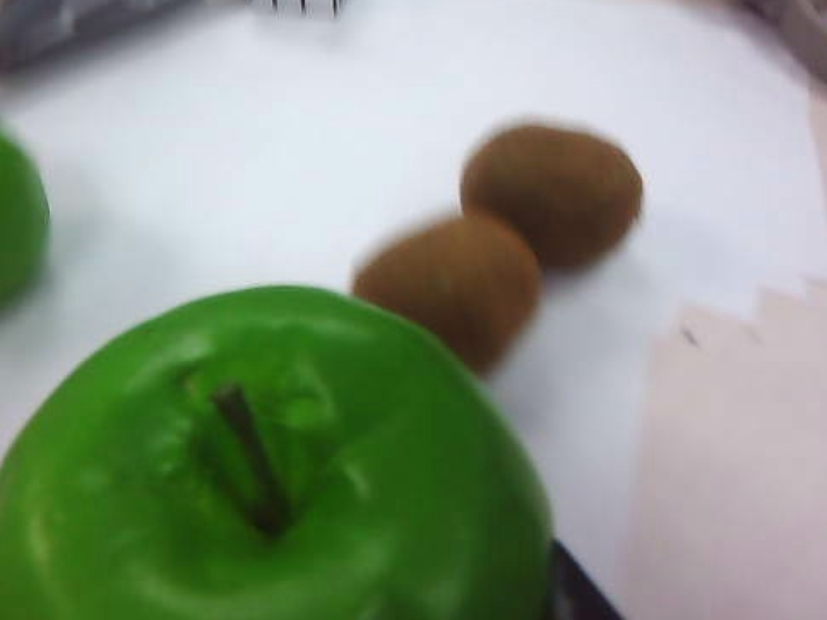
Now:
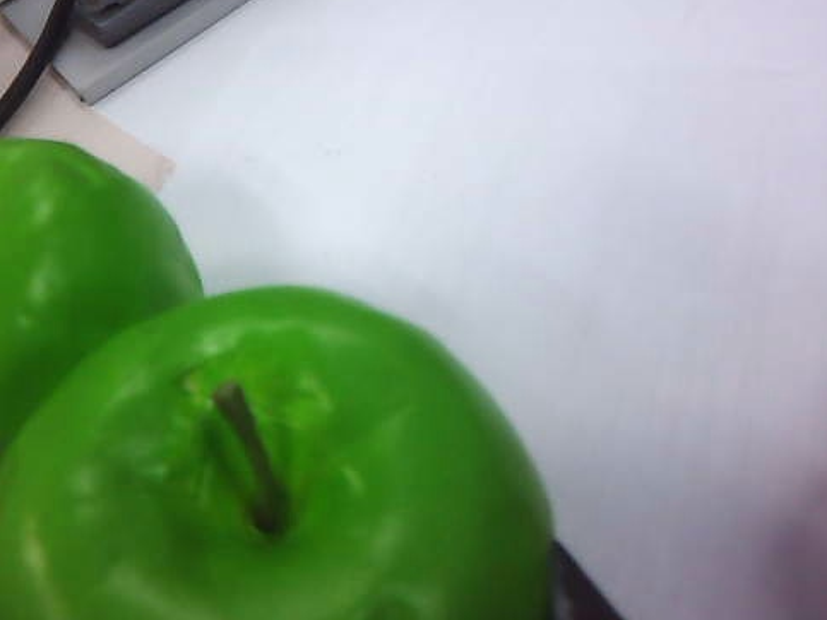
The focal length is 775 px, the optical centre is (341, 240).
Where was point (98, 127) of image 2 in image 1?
out of view
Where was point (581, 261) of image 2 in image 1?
[261, 224]
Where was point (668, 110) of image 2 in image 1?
[328, 156]
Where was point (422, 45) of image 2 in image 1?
[207, 106]
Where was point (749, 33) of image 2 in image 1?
[381, 121]
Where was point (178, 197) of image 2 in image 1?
[39, 175]
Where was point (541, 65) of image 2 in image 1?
[271, 125]
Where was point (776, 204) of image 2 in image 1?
[363, 205]
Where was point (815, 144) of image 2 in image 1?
[392, 179]
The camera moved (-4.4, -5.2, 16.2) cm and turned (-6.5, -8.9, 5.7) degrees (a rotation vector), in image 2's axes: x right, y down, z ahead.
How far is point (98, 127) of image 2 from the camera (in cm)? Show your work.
In image 1: out of view, so can't triangulate
Depth ≈ 27.3 cm
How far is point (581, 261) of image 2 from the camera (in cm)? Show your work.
In image 1: (261, 224)
Lens distortion: small
With the camera's turn undone = (261, 224) rotated by (6.5, 8.9, -5.7) degrees = (376, 138)
Shift in x = 376 − 581 = -205 px
Pixels from centre = 376 − 341 = 35 px
Depth = (focal length × move right − pixels from centre × move ahead) / shift = (775 × (-4.4) − 35 × 16.2) / (-205) = (-3410 − 567) / (-205) = -3977 / (-205) = 19.4 cm
